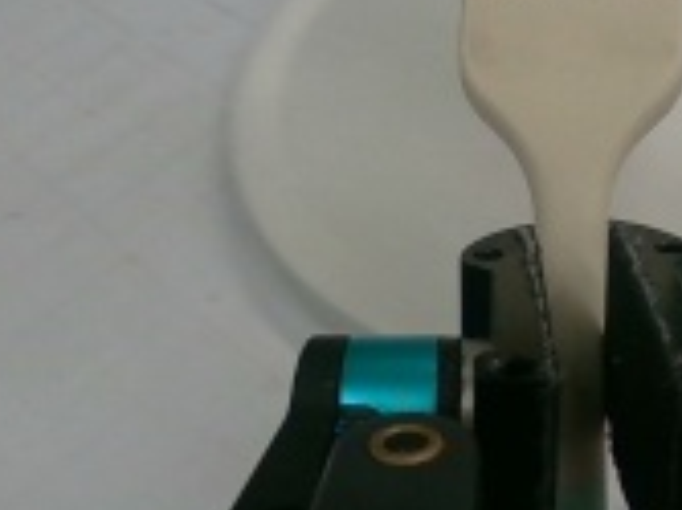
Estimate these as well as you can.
How far into the scene is pixel (108, 491), counting from the camera (inches)?
7.5 in

Find the distance between pixel (18, 389) and the camera. Measure in inches.
8.4 in

What's the 3D distance pixel (116, 38) to pixel (614, 22) (inches)?
8.1 in

